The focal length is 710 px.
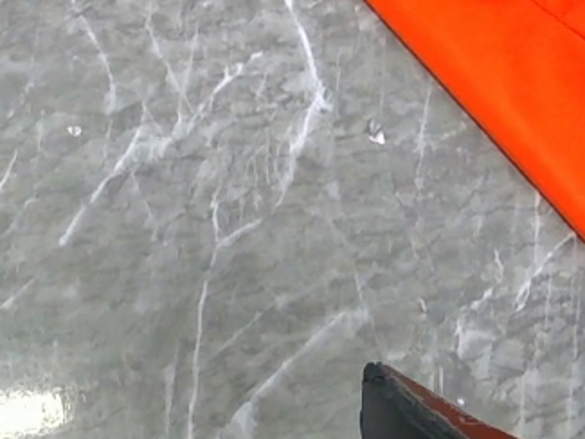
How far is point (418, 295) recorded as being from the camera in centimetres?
40.4

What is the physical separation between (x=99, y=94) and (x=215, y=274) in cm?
12.1

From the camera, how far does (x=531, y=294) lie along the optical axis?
1.396 ft

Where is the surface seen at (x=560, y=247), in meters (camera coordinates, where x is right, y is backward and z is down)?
(0.157, -0.443, 0.018)

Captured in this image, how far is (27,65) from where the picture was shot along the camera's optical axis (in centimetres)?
38.6

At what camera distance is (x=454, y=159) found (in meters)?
0.445

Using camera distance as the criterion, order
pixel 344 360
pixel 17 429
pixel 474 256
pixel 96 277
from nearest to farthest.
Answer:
pixel 17 429
pixel 96 277
pixel 344 360
pixel 474 256

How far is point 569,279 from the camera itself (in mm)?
437

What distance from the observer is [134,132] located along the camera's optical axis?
1.280ft

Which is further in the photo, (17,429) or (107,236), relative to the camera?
(107,236)

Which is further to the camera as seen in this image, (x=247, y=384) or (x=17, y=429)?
(x=247, y=384)

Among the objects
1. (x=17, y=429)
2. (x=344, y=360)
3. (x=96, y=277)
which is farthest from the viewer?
(x=344, y=360)

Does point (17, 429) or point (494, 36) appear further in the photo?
point (494, 36)

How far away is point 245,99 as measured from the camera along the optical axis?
418 millimetres

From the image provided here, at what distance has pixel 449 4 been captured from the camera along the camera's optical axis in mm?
472

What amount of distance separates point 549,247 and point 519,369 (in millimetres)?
80

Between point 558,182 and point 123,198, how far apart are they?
10.29 inches

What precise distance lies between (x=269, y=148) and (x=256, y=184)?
0.024m

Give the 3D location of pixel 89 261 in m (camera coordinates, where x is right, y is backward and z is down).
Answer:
(-0.105, -0.356, 0.022)

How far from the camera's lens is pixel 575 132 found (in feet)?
1.528

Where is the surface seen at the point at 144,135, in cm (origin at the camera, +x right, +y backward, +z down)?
(-8.2, -39.1, -4.6)

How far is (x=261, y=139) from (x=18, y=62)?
143 mm

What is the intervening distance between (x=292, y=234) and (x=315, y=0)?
158 mm
